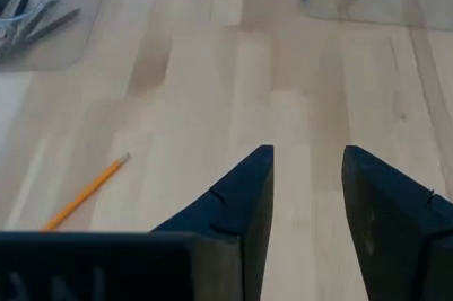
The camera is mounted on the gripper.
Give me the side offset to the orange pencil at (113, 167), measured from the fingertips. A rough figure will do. left by 20 cm
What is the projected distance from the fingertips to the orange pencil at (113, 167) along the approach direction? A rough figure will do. 27 cm
